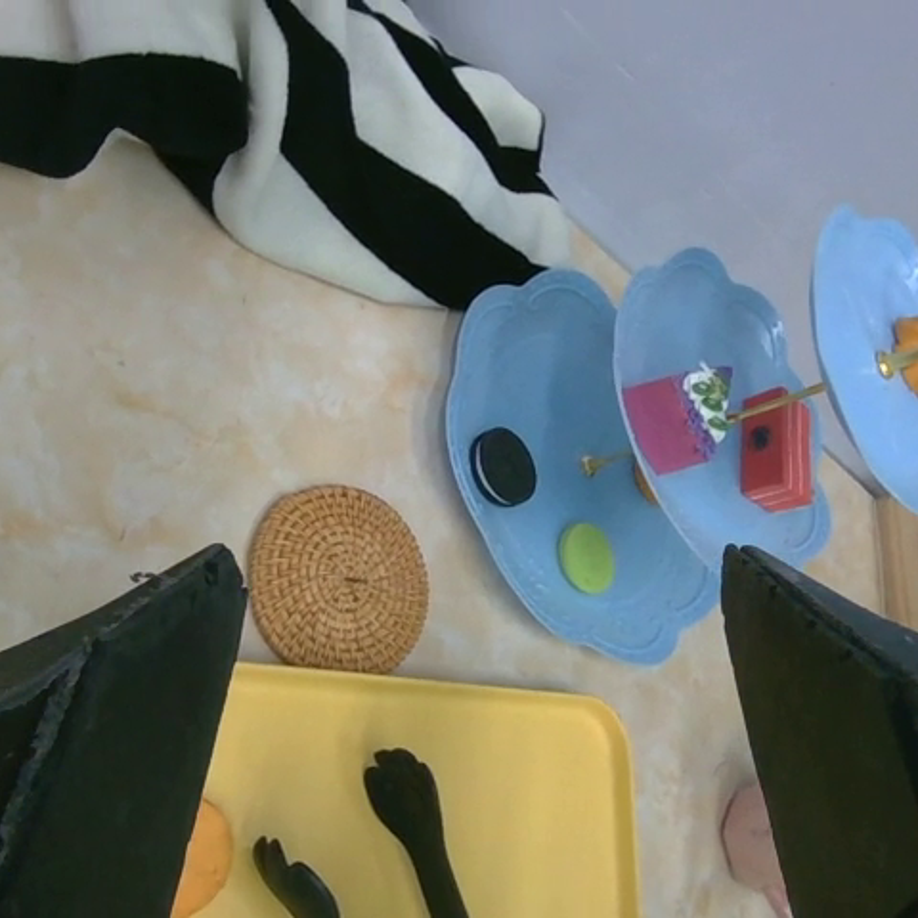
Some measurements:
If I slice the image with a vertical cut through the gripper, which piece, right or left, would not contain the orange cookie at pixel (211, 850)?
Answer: Right.
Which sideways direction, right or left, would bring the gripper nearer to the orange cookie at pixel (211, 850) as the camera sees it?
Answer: Left.
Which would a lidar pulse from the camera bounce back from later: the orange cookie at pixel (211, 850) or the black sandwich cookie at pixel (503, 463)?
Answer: The black sandwich cookie.
